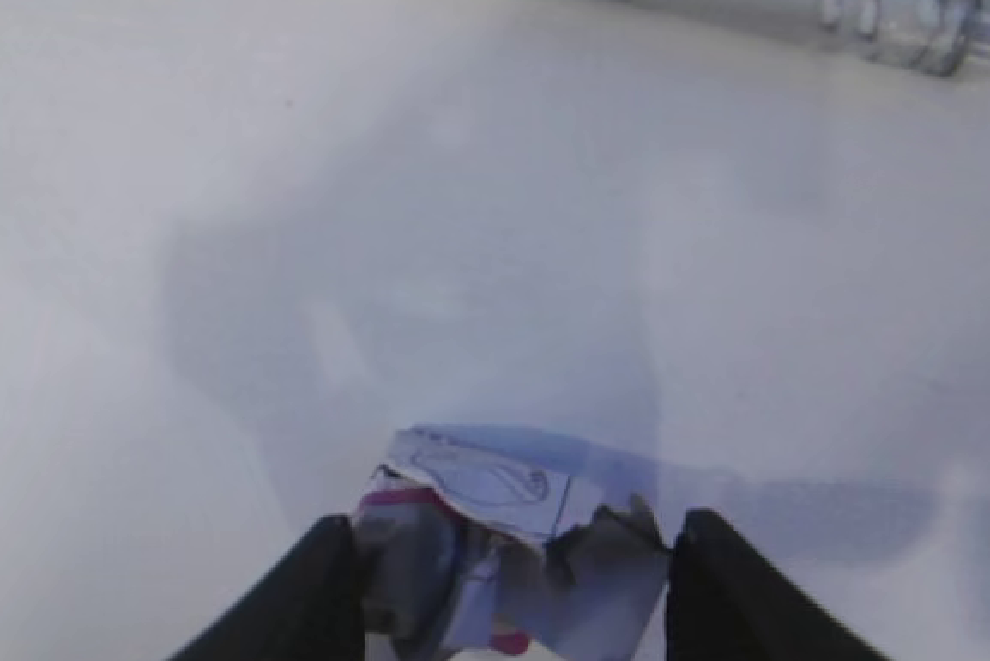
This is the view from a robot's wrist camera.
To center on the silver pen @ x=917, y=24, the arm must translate right.
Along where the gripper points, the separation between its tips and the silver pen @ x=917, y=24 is 12 mm.
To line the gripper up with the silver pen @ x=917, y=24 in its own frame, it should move 51 mm to the right and 68 mm up.
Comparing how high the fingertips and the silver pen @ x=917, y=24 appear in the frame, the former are lower.
